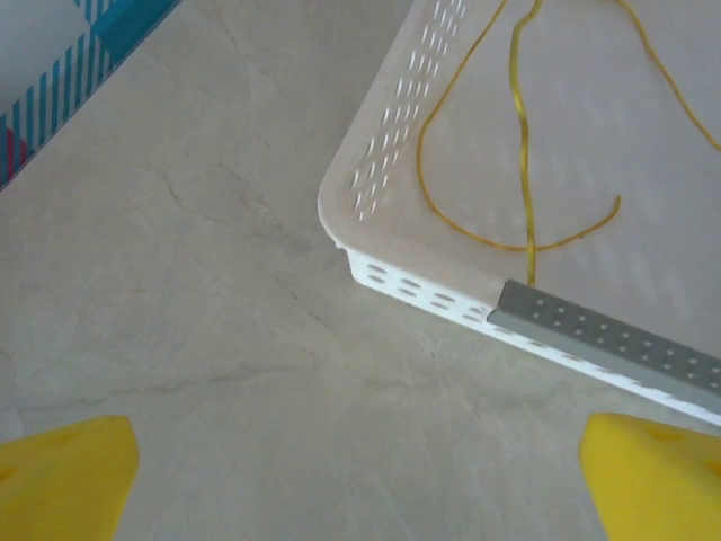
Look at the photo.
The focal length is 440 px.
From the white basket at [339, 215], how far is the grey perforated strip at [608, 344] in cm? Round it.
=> ~9 cm.
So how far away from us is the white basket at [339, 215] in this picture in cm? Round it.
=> ~14 cm.
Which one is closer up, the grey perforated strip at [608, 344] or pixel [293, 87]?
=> The grey perforated strip at [608, 344].
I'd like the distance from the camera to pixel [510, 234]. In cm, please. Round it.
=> ~23 cm.
